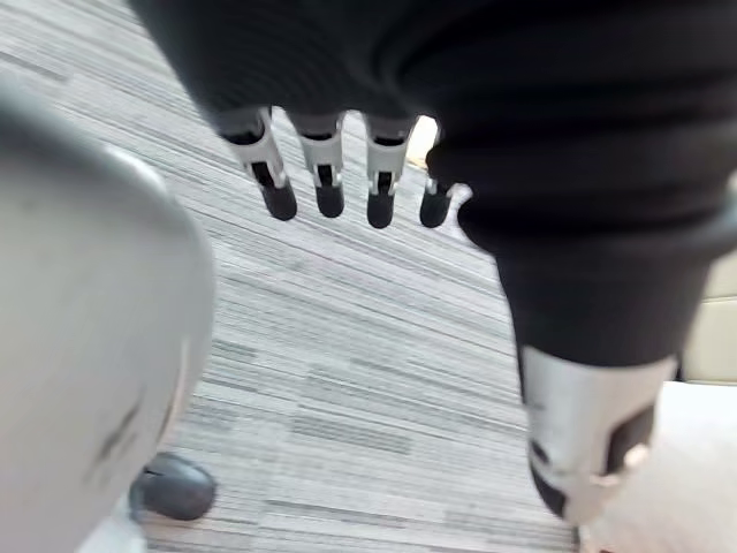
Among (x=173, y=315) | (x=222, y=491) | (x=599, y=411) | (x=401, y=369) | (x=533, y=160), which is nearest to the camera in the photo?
(x=533, y=160)

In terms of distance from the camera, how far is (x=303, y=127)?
0.370 ft

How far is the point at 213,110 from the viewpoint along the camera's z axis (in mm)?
91

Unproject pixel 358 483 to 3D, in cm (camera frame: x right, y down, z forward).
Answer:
(-3.0, 30.9, 54.9)

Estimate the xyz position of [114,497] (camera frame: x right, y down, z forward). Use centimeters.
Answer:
(-11.1, 8.9, 14.6)

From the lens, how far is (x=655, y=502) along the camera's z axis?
61.5 cm

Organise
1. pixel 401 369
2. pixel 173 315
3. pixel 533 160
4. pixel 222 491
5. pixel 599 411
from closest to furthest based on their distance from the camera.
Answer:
pixel 533 160
pixel 599 411
pixel 173 315
pixel 222 491
pixel 401 369

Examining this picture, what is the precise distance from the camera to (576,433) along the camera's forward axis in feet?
0.270

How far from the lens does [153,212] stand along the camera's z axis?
0.128 m

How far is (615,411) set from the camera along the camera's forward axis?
76 millimetres

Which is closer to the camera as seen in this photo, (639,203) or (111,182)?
(639,203)

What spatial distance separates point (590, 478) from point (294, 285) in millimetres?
515

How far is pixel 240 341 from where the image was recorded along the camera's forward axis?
52.6cm

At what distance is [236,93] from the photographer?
0.080m

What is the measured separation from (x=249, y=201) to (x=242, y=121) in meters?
0.500

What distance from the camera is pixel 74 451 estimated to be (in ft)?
0.379

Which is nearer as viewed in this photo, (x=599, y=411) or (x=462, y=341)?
(x=599, y=411)

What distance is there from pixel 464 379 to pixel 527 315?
611 mm

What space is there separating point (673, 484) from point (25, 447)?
0.853 meters

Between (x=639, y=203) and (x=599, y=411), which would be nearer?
(x=639, y=203)

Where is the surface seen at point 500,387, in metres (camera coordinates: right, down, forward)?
(0.232, 0.191, 0.659)

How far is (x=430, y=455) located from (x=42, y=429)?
581mm

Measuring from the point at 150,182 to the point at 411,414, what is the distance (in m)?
0.549
